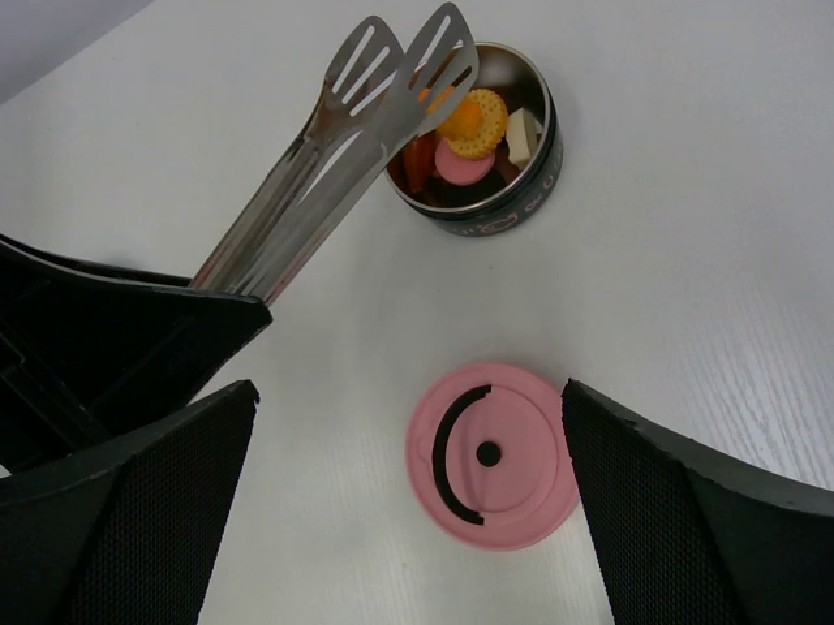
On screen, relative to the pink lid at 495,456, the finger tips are higher.
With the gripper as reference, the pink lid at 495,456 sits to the right.
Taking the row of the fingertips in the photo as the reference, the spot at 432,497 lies below it.
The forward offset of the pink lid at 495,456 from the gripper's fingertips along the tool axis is 2.6 in.
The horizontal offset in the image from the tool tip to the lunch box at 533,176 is 3.1 in right.
